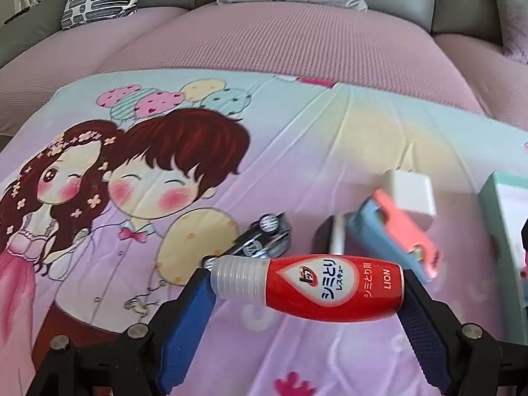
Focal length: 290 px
Q1. The bottle at (x=317, y=287): how wide? Tell me briefly.
A1. Just about 2.4 centimeters.

Q2. From where this photo was taken, how far away is the cartoon-print sheet at (x=136, y=177)? Tell me briefly.
A2. 23.3 centimeters or so.

Q3. Which sits closer to the camera, the black toy car or the bottle at (x=317, y=287), in this frame? Tell me briefly.
A3. Going with the bottle.

Q4. Distance from the black toy car at (x=268, y=238) to the bottle at (x=317, y=287)? Tell me briefly.
A4. About 8.5 centimeters, straight-line.

